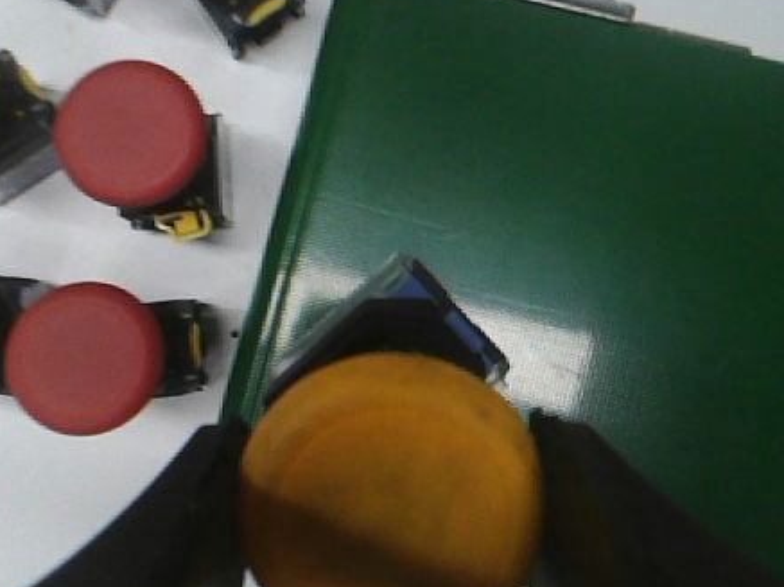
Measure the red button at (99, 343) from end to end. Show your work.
Physical size ~ 3.8 cm
Opposite edges: (29, 413), (141, 302)
Size in pixels = sqrt((141 - 29)**2 + (413 - 302)**2) = 158 px
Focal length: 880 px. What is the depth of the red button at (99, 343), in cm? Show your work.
Distance = focal length * physical size / size in pixels = 880 * 3.8 / 158 = 21.2 cm
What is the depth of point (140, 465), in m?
0.29
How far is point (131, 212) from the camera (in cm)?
26.2
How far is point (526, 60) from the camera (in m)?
0.23
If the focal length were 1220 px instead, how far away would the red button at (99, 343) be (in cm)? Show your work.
Distance = focal length * physical size / size in pixels = 1220 * 3.8 / 158 = 29.3 cm
